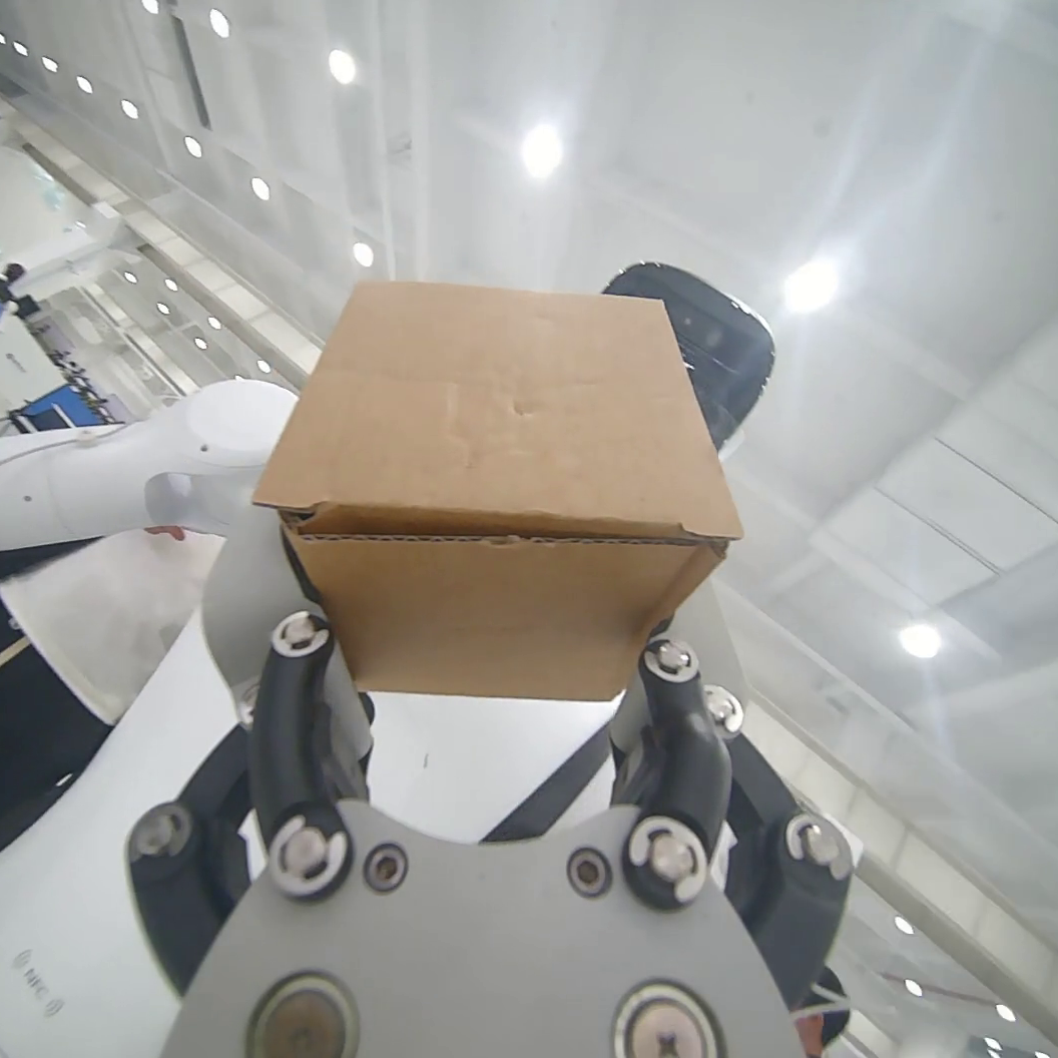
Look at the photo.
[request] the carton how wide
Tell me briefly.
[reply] Probably around 8.2 cm.
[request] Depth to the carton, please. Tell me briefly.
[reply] The depth is 8.9 cm.
